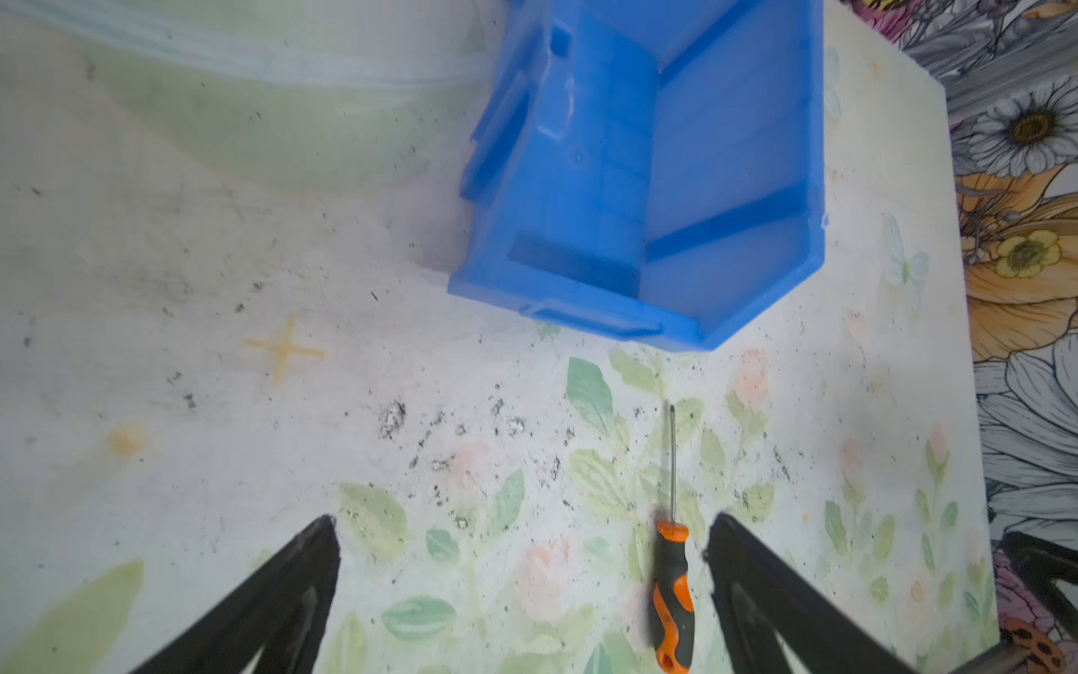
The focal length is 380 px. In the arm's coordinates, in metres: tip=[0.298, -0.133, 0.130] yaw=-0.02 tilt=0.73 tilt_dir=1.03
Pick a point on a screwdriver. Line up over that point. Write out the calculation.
Screwdriver: pixel (671, 600)
Where the gripper would land: (431, 461)
Gap right in the picture: about 0.149 m
Gap up in the picture: about -0.088 m
Picture right, in the arm's axes = (cos(yaw), sin(yaw)) = (cos(-0.02), sin(-0.02)) = (1.000, -0.020)
Picture up, in the arm's axes = (-sin(yaw), cos(yaw)) = (0.020, 1.000)
Move = gap right * picture right + gap up * picture up = 0.149 * (1.000, -0.020) + (-0.088) * (0.020, 1.000) = (0.147, -0.091) m
Goal = tip + move = (0.298, -0.133) + (0.147, -0.091) = (0.445, -0.224) m
Length of the move = sqrt(0.147^2 + (-0.091)^2) = 0.173 m
Lined up to begin with (within 0.02 m)? 0.173 >= 0.02, so no
